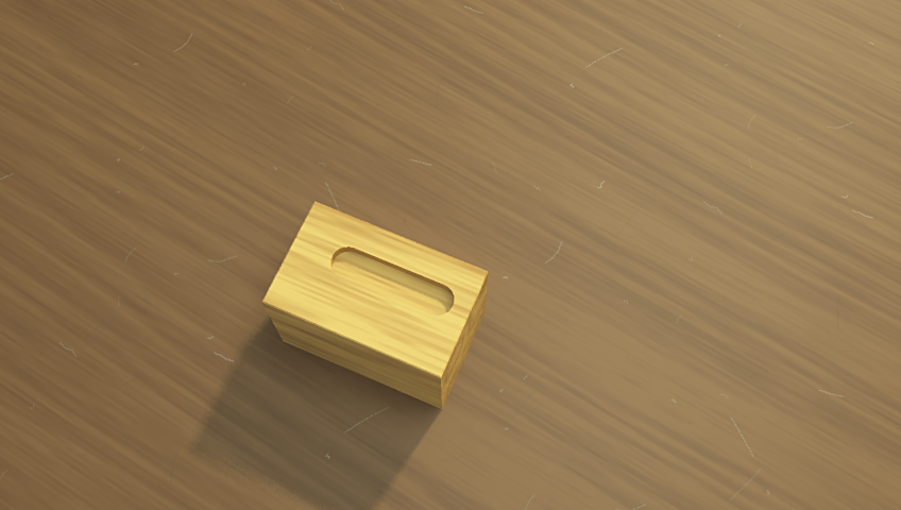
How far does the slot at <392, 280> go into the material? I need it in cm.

around 0.5cm

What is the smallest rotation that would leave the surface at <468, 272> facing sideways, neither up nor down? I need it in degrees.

around 90 deg

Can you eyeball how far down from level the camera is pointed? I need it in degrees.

around 69 deg

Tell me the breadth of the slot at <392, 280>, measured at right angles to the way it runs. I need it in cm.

around 1.2cm

